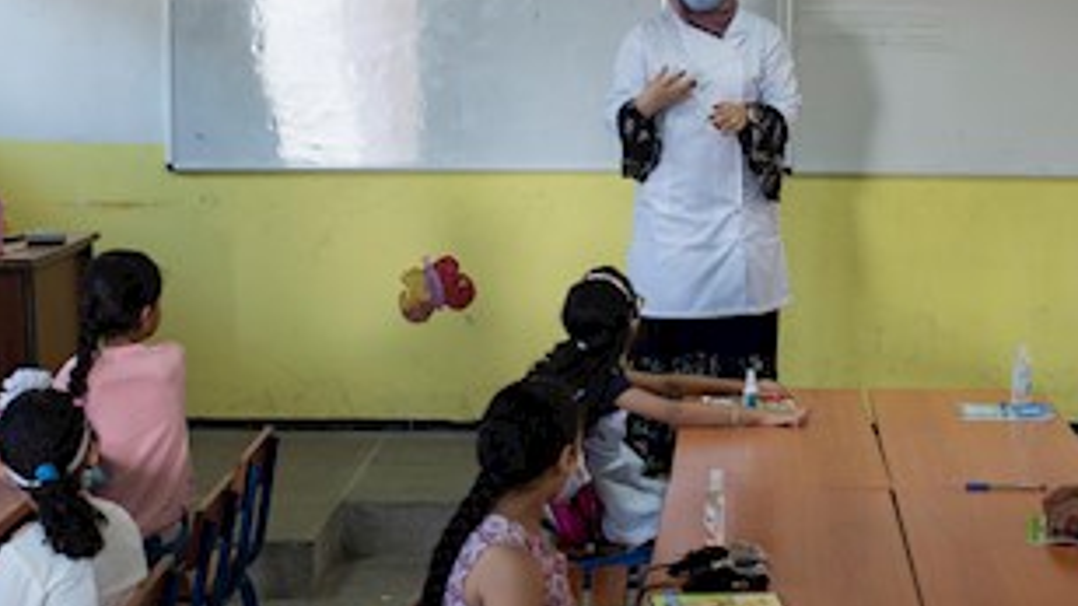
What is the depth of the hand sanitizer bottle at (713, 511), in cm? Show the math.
Edge pixels: (715, 467), (714, 545)
Actual span ≈ 16.0 cm
Span in the image = √((715 - 714)² + (545 - 467)²) = 78 px
Focal length ≈ 1710 px
Distance from the camera = focal length × actual span / span in the image = 1710 × 16.0 / 78 = 350.8 cm
